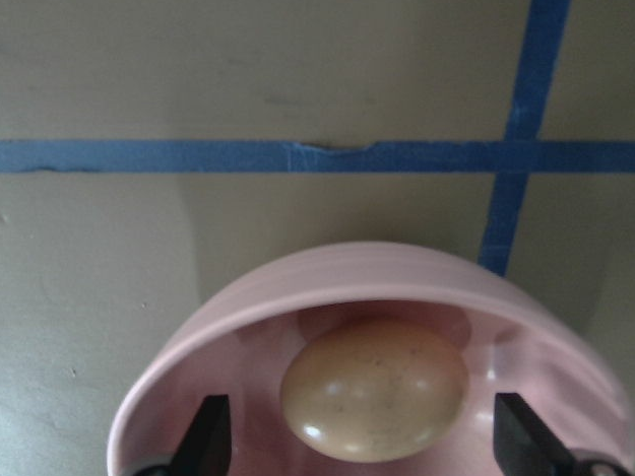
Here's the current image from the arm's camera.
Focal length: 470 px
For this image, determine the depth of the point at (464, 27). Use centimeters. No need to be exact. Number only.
12
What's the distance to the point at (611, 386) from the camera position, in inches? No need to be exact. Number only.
4
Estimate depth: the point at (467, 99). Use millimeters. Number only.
126
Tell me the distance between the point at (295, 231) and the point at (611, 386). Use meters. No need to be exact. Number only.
0.09
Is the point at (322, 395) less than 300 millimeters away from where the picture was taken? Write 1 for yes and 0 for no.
1
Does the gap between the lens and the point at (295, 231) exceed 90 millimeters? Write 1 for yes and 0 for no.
1
